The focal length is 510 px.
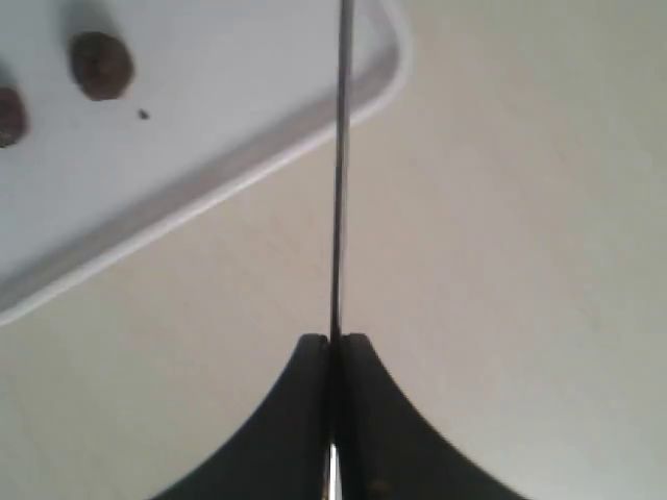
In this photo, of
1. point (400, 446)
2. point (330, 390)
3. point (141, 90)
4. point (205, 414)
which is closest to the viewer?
point (400, 446)

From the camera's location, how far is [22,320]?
25.9 centimetres

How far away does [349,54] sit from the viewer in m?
0.254

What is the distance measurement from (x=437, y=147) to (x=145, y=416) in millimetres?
207

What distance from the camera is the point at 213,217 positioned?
26.1 centimetres

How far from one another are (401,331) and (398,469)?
213 mm

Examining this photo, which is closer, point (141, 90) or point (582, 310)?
point (141, 90)

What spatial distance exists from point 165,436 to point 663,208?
29.3cm

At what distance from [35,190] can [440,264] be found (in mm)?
206

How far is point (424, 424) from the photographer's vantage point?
81 millimetres

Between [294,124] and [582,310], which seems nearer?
[294,124]

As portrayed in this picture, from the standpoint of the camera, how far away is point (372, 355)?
0.105m

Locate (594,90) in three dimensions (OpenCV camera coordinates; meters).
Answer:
(0.137, -0.073, 0.271)

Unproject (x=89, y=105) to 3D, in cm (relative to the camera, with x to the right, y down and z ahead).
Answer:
(-11.6, -5.9, 24.9)

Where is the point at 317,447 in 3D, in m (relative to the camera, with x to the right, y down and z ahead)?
(-0.002, 0.031, 0.073)

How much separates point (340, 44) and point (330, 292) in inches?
4.93

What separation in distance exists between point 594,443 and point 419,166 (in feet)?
0.615

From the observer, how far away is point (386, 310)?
27.5 cm

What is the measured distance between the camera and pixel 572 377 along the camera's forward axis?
0.288 metres

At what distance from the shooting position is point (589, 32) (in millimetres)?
267

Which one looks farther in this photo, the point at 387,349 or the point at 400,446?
the point at 387,349

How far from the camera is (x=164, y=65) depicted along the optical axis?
0.249m

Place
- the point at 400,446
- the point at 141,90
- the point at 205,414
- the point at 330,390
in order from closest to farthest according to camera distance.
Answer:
the point at 400,446 < the point at 330,390 < the point at 141,90 < the point at 205,414
